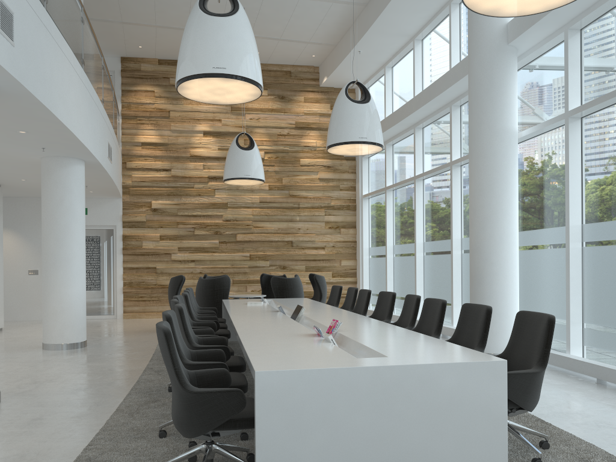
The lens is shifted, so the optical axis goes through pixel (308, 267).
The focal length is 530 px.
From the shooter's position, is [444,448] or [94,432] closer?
[444,448]

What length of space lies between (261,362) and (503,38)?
6.19 metres

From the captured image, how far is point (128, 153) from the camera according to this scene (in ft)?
44.8

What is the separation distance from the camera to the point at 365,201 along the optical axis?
14286mm

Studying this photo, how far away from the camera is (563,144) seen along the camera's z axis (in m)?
6.95

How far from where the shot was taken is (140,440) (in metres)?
4.01

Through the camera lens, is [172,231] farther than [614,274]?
Yes

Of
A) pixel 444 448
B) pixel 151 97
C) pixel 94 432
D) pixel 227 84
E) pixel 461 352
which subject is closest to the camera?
pixel 444 448

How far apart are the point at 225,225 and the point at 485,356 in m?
11.3

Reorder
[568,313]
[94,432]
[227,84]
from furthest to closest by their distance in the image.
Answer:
[568,313], [227,84], [94,432]

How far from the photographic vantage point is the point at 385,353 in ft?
11.3

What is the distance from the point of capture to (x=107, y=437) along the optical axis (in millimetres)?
4089

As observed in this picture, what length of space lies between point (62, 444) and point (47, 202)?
5646 mm

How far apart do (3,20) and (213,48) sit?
6.09ft

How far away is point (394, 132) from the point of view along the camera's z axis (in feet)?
39.0

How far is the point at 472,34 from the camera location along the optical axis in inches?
293

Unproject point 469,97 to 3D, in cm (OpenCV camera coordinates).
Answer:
(228, -240, 754)

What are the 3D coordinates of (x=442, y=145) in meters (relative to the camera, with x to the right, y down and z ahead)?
(2.62, -2.38, 10.41)

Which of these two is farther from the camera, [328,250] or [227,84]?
[328,250]

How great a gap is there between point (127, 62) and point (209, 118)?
2451 mm

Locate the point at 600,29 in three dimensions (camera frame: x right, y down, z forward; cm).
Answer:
(343, -281, 627)

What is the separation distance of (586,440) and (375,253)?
1010 centimetres

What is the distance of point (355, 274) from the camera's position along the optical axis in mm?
14567
